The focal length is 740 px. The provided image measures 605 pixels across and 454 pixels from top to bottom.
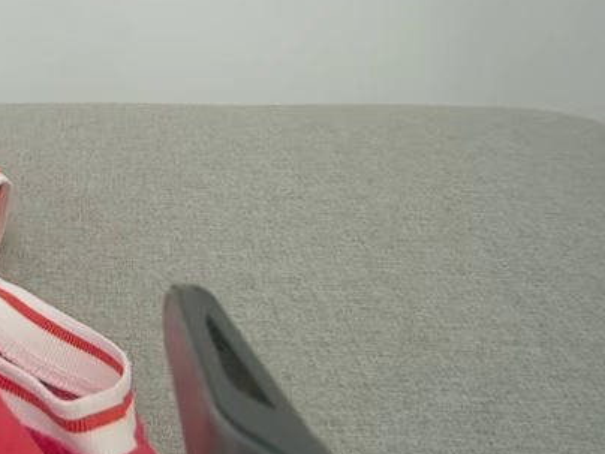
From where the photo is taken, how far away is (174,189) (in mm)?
350

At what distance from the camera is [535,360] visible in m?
0.293

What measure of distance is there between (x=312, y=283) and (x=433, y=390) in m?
0.063

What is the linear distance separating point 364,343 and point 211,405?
0.196 m

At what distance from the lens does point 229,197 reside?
353 mm

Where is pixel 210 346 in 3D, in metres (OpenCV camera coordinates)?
(-0.012, 0.015, 0.097)

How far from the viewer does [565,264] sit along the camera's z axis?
0.355m

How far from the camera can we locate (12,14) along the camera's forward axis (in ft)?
1.920

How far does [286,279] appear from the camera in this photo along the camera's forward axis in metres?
0.302

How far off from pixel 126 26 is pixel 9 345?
46.3 centimetres

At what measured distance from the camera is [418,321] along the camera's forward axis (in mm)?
298

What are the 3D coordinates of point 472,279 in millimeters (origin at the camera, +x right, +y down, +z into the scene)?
(64, 22, 329)

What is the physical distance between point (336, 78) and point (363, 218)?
0.352 metres

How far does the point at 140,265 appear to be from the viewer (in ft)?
0.955

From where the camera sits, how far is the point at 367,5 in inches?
26.14

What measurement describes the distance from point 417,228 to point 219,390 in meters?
0.275

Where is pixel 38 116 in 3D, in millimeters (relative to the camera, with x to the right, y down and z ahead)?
(-152, -69, 416)
